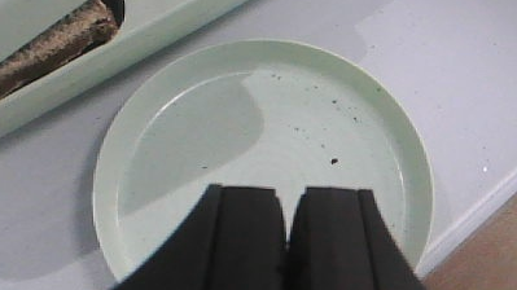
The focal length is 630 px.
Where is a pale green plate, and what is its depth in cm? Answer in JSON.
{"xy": [283, 117], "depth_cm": 38.6}
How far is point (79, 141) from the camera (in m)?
0.371
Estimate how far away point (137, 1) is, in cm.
35.4
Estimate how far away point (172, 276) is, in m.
0.084
